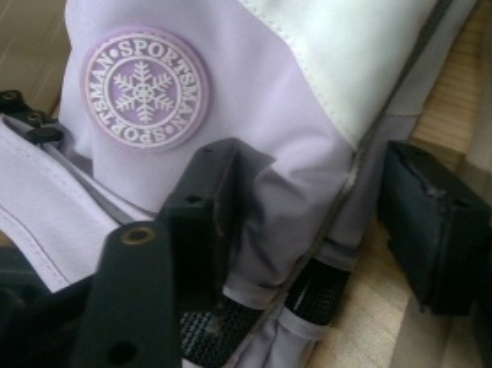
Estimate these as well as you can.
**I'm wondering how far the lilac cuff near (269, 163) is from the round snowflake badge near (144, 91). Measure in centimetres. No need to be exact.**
4 cm

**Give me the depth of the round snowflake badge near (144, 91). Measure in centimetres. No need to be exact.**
9 cm

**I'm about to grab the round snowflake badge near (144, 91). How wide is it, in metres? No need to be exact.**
0.03 m

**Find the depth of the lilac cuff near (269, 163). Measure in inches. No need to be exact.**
4 in

